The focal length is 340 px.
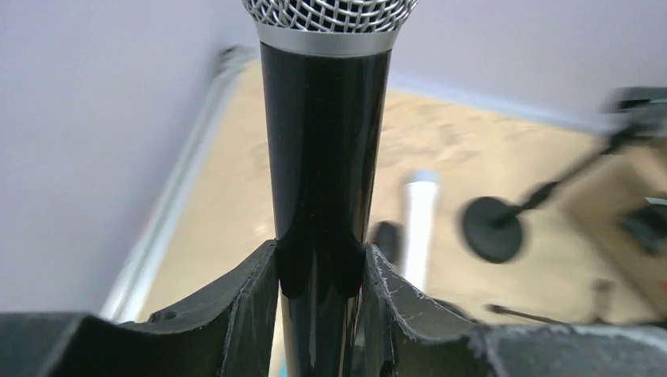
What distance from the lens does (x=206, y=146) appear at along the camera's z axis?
1.864 ft

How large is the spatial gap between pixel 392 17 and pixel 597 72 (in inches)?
26.16

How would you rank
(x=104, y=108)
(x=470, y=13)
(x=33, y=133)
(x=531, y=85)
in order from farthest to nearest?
(x=531, y=85) > (x=470, y=13) > (x=104, y=108) > (x=33, y=133)

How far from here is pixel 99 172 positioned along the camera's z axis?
41.9 cm

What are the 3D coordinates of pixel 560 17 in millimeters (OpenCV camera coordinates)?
(337, -253, 499)

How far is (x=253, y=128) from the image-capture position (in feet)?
1.94

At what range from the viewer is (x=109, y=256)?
46.7cm

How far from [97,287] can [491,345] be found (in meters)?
0.55

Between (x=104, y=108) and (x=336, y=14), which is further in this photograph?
(x=104, y=108)

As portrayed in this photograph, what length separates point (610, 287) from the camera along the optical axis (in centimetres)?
51.1

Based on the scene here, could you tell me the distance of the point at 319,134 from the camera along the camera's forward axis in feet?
0.30

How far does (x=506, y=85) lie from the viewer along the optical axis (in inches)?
24.78

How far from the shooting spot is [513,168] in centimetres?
59.7

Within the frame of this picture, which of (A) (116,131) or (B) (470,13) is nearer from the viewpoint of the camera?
(A) (116,131)

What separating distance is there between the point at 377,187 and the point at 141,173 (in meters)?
0.35

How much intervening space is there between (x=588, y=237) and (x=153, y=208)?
0.70 metres

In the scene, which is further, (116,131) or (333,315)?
(116,131)

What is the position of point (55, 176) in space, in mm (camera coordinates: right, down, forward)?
(-287, -13, 357)

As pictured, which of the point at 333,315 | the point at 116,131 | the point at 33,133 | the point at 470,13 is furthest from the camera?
the point at 470,13

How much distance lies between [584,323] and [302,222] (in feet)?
1.85

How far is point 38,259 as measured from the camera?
35.7cm

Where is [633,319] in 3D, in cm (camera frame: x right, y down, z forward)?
(44.5, 19.5, 49.2)

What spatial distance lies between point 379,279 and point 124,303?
490 mm
